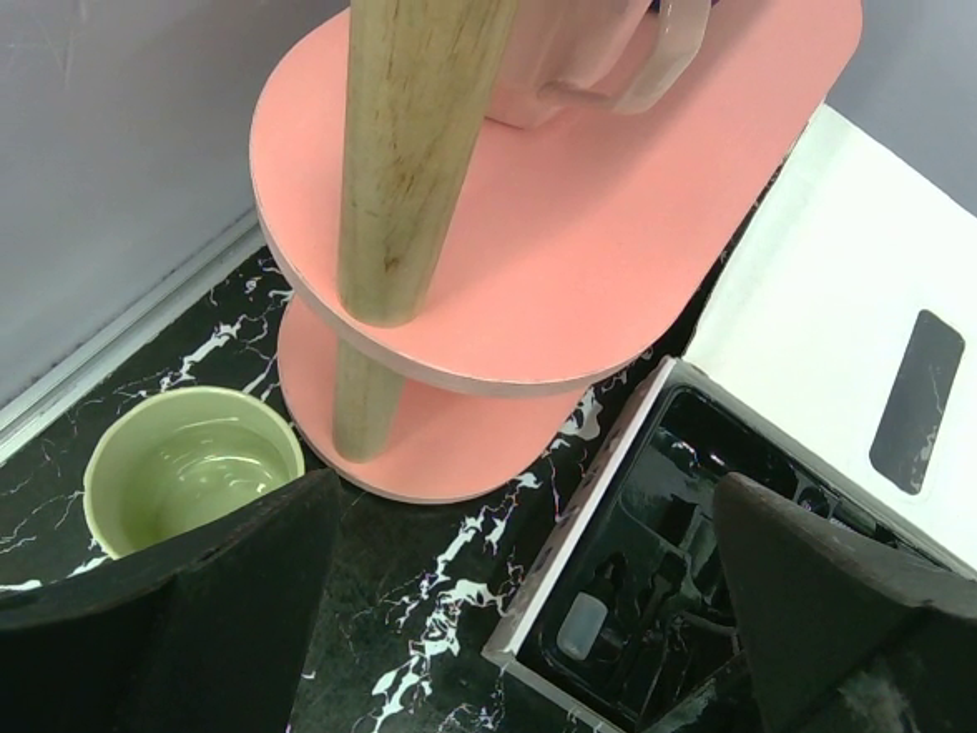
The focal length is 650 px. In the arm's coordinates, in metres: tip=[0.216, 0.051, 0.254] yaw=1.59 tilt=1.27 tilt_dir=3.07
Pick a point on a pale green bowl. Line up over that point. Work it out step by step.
Pale green bowl: pixel (193, 452)
Spot straight below the gripper: (404, 595)
Gap right in the image ~ -0.119 m
Gap up in the image ~ 0.063 m
Image right, in the arm's axes = (cos(yaw), sin(yaw)) = (cos(1.59), sin(1.59)) = (-0.019, 1.000)
Image up, in the arm's axes = (-sin(yaw), cos(yaw)) = (-1.000, -0.019)
Move = gap right * image right + gap up * image up = -0.119 * (-0.019, 1.000) + 0.063 * (-1.000, -0.019) = (-0.061, -0.120) m
Goal = tip + move = (0.216, 0.051) + (-0.061, -0.120) = (0.155, -0.069) m
Distance to move = sqrt((-0.061)**2 + (-0.120)**2) = 0.135 m
Already lined up (within 0.02 m)? 0.135 >= 0.02, so no
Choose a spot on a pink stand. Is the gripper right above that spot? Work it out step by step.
Pink stand: pixel (592, 223)
Spot straight below the gripper: (404, 595)
Gap right in the image ~ 0.040 m
Gap up in the image ~ 0.124 m
Image right, in the arm's axes = (cos(yaw), sin(yaw)) = (cos(1.59), sin(1.59)) = (-0.019, 1.000)
Image up, in the arm's axes = (-sin(yaw), cos(yaw)) = (-1.000, -0.019)
Move = gap right * image right + gap up * image up = 0.040 * (-0.019, 1.000) + 0.124 * (-1.000, -0.019) = (-0.125, 0.038) m
Goal = tip + move = (0.216, 0.051) + (-0.125, 0.038) = (0.091, 0.089) m
Distance to move = sqrt((-0.125)**2 + 0.038**2) = 0.131 m
Lined up (within 0.02 m)? 0.131 >= 0.02, so no
